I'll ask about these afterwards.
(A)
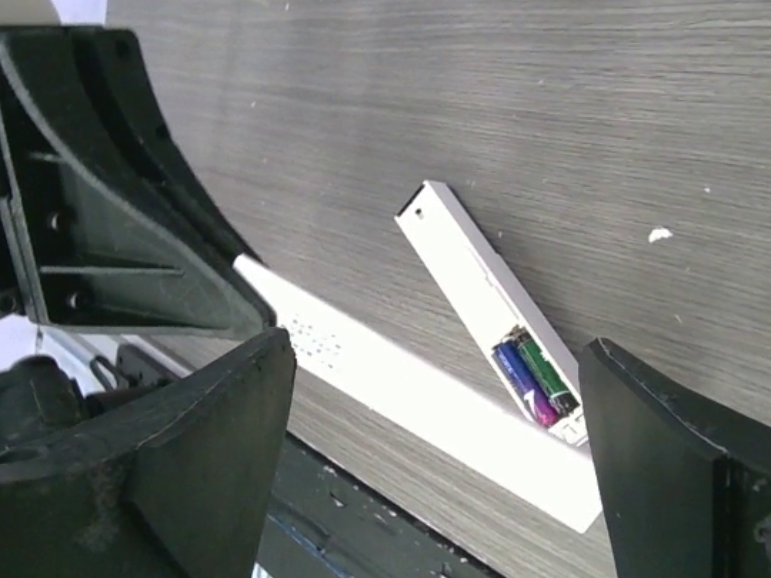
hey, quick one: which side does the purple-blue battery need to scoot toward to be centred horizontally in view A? left
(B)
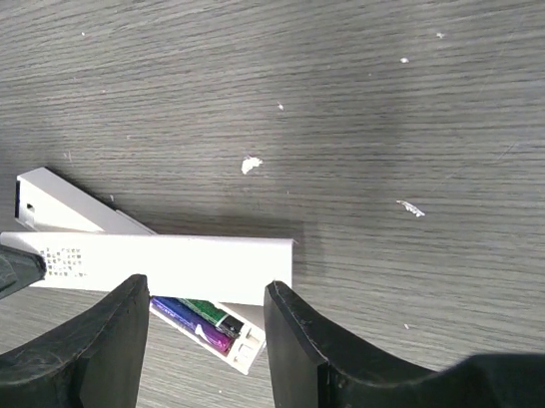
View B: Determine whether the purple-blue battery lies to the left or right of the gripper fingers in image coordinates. left
